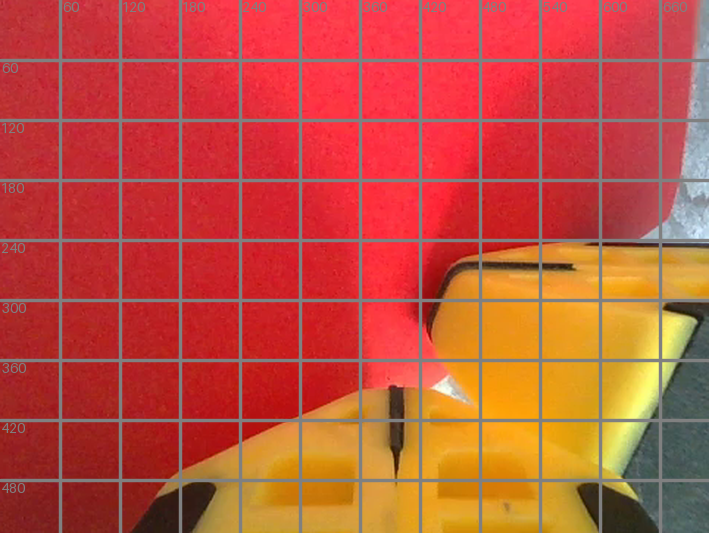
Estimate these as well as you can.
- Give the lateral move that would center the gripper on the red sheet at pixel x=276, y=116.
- left 1.7 cm
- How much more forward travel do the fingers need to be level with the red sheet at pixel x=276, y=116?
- 0.9 cm
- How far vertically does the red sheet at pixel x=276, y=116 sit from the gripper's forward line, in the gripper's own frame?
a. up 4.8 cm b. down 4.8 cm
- a
